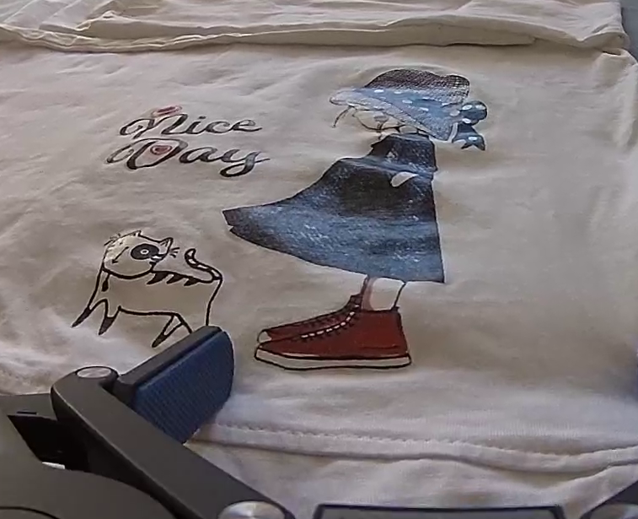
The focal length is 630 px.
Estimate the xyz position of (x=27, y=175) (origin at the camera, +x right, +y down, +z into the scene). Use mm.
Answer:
(-126, -32, 247)

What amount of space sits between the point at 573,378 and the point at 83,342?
0.431 feet

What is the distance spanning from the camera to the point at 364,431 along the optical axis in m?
0.136

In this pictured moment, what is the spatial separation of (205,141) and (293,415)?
0.142 meters

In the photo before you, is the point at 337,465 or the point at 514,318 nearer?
the point at 337,465

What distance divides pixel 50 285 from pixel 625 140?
222 mm

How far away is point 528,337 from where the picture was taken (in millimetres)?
152

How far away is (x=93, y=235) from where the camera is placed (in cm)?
20.9

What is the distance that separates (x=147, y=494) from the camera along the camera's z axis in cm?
7.1

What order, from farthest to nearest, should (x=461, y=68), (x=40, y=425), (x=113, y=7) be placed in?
(x=113, y=7) > (x=461, y=68) > (x=40, y=425)

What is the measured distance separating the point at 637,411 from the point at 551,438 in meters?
0.021

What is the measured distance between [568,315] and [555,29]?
0.735 feet

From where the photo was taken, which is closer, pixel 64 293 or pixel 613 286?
pixel 613 286

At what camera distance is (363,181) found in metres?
0.219

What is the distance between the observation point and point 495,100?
0.873 feet

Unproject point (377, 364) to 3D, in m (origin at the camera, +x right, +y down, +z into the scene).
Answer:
(0.014, 0.026, 0.152)

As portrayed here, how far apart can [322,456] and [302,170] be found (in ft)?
0.401

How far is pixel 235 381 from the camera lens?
15.4cm

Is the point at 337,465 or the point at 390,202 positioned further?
the point at 390,202

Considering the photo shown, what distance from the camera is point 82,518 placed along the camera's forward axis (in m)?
0.060

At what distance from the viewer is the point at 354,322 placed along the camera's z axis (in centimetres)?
16.4

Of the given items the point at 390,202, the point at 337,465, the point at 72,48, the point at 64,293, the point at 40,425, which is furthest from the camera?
the point at 72,48

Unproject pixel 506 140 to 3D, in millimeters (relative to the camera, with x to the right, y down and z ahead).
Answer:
(74, -47, 237)
